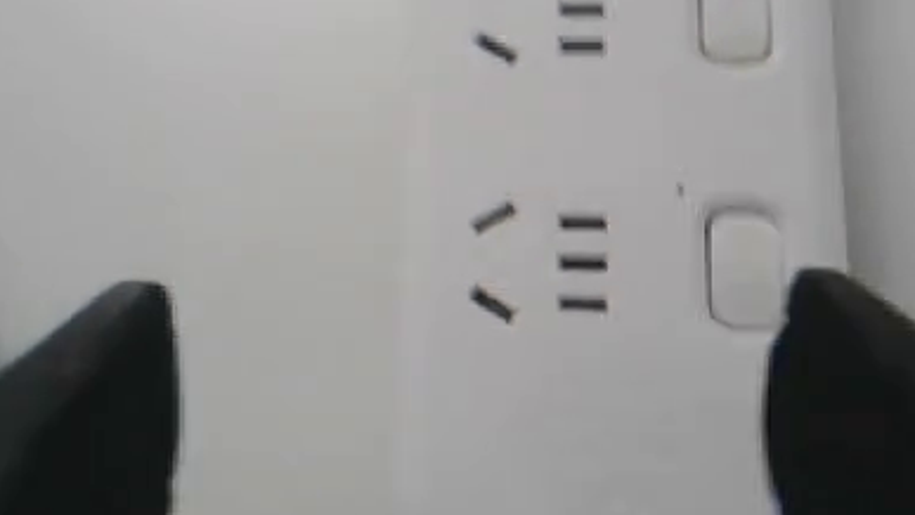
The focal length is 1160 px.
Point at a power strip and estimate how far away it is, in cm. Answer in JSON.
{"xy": [623, 150], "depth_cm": 17.6}
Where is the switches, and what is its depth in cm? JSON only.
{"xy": [736, 8], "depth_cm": 18.0}
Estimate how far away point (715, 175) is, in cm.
17.4
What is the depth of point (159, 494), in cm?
11.4
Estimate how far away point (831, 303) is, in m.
0.11
